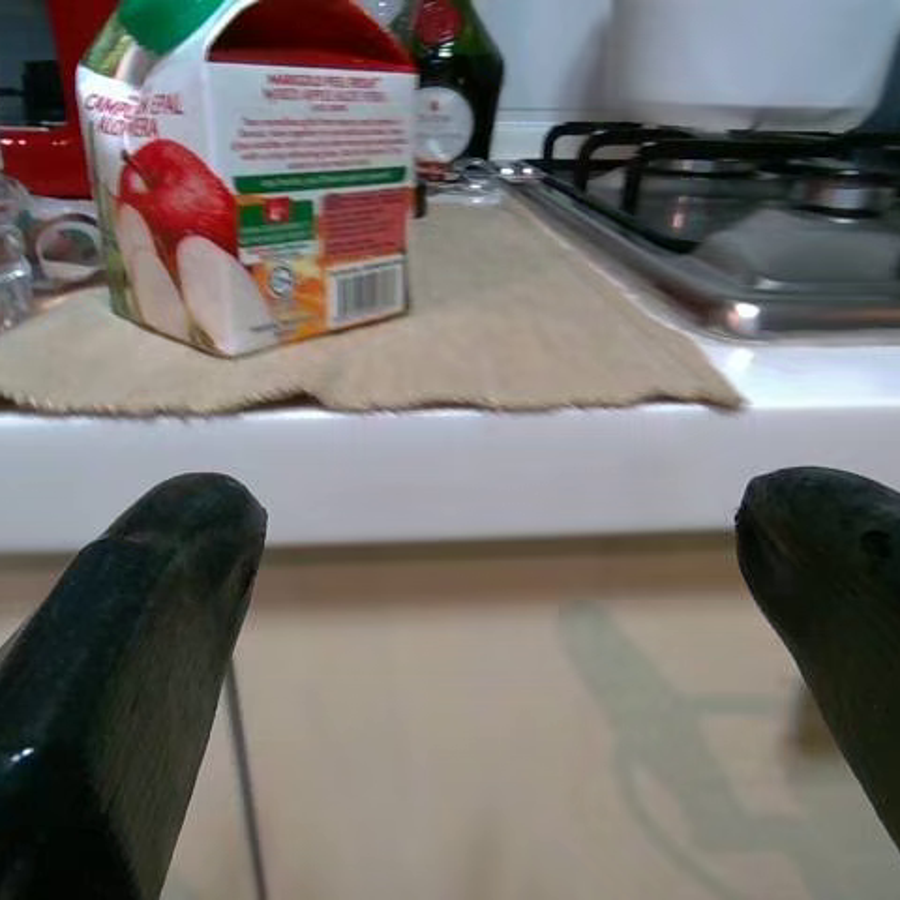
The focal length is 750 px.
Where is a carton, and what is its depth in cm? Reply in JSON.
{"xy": [254, 188], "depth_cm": 18.5}
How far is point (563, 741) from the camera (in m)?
0.247
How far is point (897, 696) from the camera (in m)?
0.071
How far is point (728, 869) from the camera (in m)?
0.287
